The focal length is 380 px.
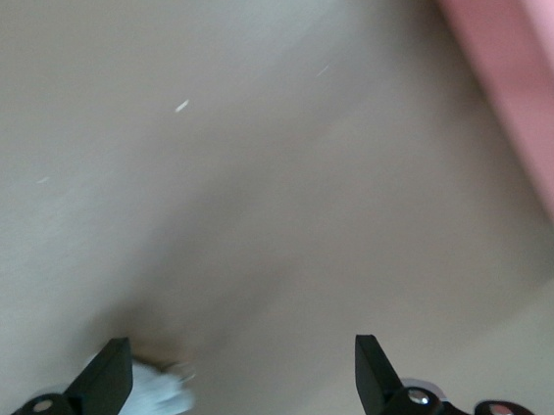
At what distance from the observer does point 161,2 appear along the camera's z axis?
0.882 ft

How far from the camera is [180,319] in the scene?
360 millimetres

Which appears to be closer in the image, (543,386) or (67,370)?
(67,370)

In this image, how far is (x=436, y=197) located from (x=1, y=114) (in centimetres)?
36.3

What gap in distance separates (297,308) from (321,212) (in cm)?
10.0

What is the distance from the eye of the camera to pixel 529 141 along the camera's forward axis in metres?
0.302

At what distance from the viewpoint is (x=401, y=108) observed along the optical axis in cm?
30.7

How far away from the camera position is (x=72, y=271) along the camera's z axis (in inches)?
13.18

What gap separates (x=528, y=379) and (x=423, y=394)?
41.4 centimetres

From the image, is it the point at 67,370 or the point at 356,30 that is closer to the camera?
the point at 356,30

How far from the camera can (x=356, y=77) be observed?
0.296 m

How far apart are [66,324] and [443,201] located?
1.201 feet

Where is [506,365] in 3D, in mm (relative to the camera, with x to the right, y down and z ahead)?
(245, 169, 409)

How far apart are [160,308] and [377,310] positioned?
0.683 ft

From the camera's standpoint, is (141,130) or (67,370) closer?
(141,130)

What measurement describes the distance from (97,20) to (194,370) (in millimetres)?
326

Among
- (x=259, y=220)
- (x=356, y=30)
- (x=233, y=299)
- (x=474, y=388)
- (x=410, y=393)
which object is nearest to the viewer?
(x=410, y=393)

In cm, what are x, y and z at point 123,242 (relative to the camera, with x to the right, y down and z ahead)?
(-13.5, 3.0, 32.9)

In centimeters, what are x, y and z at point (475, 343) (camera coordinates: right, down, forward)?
(20.5, 14.1, 39.5)

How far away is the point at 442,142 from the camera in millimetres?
319

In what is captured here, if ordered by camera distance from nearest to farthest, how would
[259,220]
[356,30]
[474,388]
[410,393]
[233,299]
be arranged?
1. [410,393]
2. [356,30]
3. [259,220]
4. [233,299]
5. [474,388]

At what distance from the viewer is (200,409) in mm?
400

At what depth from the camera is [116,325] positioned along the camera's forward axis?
35.6 cm
